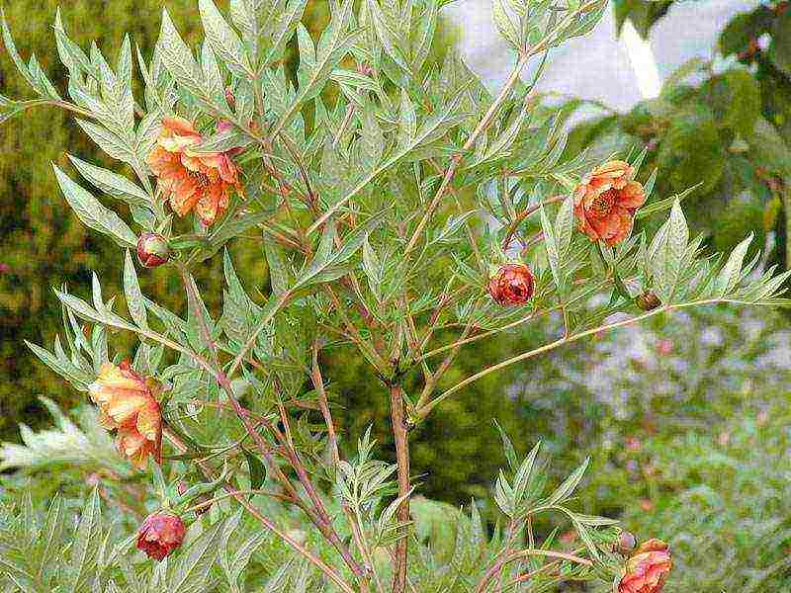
The distance separating the peony flower with orange petals at 192,172 and the orange peony flower at 130,411 is roughly 177 millimeters.
Relative to the camera, the green leaf at 668,253 sits at a depth of 1099 millimeters.
The green leaf at 668,253 lies at a distance from the spot at 765,293 of about 87 millimeters.
The orange peony flower at 130,411 has a depth from the camera of 1027 millimeters.
The spot at 135,403 and the spot at 221,175 sit about 176 millimeters from each other.
The peony flower with orange petals at 192,172 sits 1008 millimeters from the camera.
The camera sees the spot at 765,293 at a depth of 1118 millimeters.
